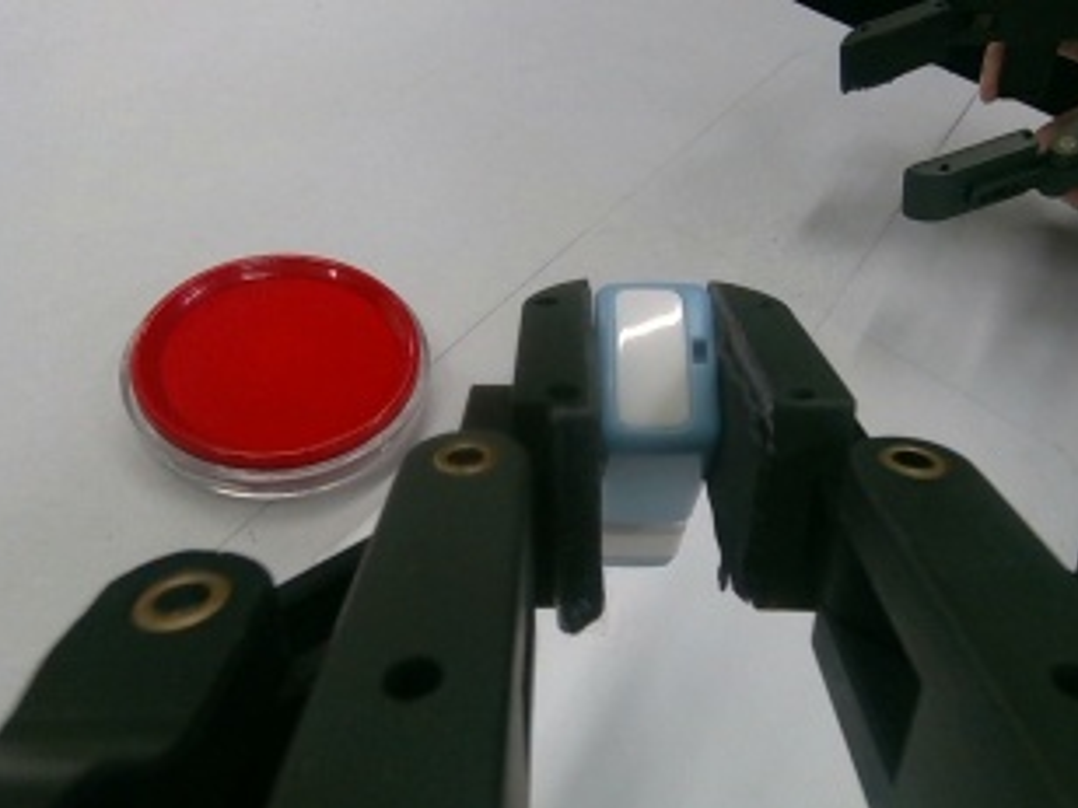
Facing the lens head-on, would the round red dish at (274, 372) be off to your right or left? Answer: Right.
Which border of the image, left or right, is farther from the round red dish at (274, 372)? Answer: Right.
